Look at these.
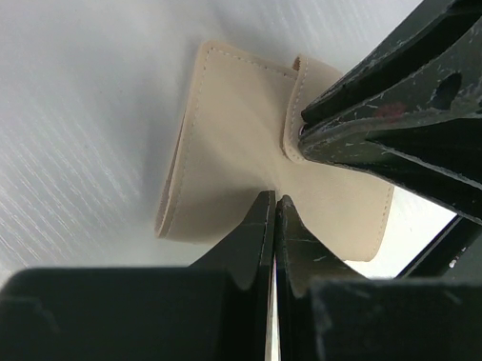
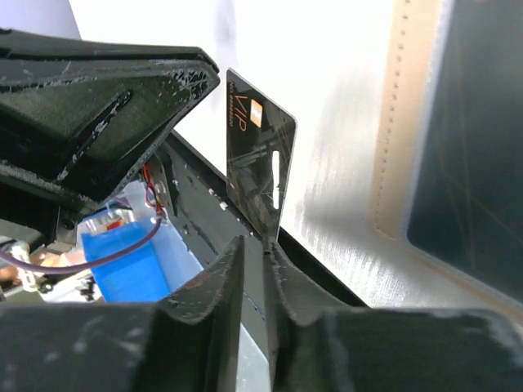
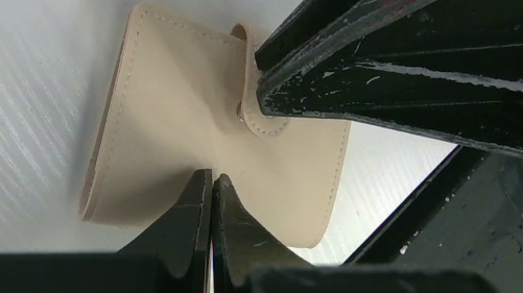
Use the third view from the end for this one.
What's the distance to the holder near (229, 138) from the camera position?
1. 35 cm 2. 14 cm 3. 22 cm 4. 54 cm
2.
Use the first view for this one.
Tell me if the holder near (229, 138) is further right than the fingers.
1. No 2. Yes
1.
